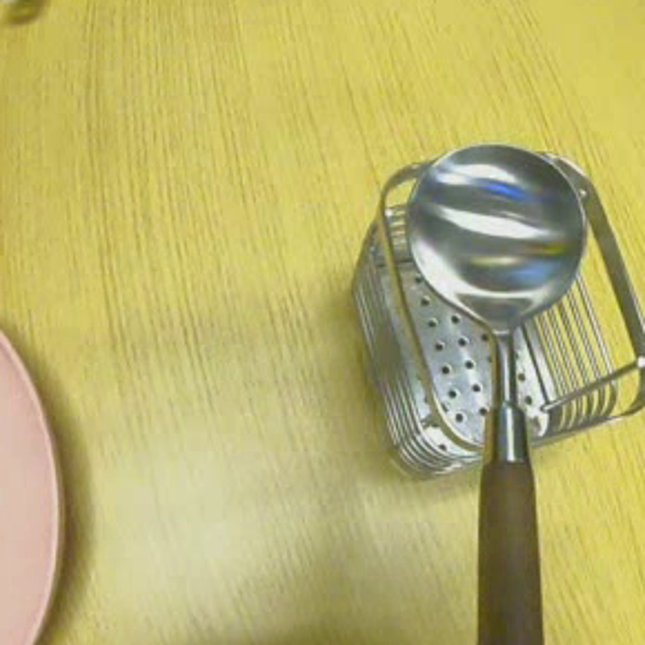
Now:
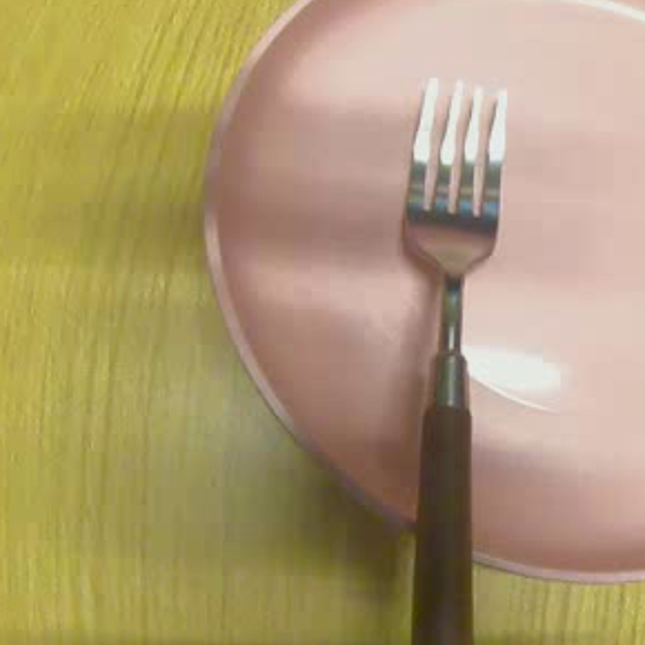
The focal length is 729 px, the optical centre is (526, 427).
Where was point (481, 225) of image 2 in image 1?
out of view
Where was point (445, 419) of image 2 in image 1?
out of view
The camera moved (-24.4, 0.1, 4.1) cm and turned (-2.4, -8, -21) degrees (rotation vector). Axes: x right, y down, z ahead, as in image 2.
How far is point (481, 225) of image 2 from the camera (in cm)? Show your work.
In image 1: out of view, so can't triangulate
Estimated depth ~ 18.3 cm
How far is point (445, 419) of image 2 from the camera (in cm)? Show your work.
In image 1: out of view, so can't triangulate
Estimated depth ~ 15.5 cm
